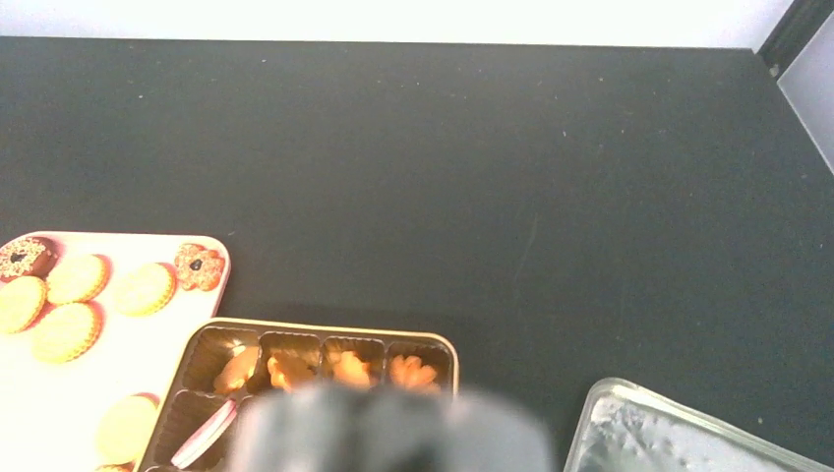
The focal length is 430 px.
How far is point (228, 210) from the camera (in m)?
0.409
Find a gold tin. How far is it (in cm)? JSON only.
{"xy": [189, 403], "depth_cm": 26.7}
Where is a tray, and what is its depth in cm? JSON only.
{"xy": [56, 397], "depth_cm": 31.2}
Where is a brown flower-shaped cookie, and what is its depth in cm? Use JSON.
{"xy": [198, 263], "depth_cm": 36.1}
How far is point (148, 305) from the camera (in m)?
0.340
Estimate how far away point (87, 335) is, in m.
0.328
